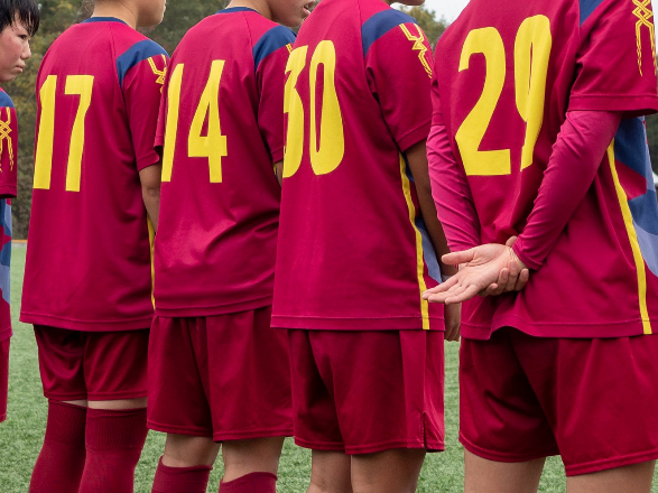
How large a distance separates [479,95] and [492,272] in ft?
1.30

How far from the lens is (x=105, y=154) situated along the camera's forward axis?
3.79 m

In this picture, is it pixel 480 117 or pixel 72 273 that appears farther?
pixel 72 273

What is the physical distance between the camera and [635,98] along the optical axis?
2351mm

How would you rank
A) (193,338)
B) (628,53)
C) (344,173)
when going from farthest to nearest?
1. (193,338)
2. (344,173)
3. (628,53)

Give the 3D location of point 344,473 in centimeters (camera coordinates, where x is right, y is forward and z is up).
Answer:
(4, 314, -56)

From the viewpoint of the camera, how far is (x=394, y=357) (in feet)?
9.59

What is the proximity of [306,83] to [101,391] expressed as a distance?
1308 mm

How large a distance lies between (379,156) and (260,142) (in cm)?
58

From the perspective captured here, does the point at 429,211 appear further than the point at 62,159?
No

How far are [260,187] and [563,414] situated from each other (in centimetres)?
128

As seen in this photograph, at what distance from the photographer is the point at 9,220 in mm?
4284

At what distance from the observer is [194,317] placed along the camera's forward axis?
3456mm

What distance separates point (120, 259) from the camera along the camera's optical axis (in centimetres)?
378

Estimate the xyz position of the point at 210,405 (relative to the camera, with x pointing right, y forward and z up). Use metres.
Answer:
(-0.32, 3.52, -0.43)

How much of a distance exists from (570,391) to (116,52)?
198 cm

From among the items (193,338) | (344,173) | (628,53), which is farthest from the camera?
(193,338)

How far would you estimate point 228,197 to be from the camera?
3404mm

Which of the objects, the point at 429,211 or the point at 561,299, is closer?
the point at 561,299

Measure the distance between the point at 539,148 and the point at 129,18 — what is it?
188 cm

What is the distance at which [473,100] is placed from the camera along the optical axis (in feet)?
8.50

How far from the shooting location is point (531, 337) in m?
2.45

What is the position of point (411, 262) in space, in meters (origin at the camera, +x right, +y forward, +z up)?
(0.20, 2.93, -0.04)
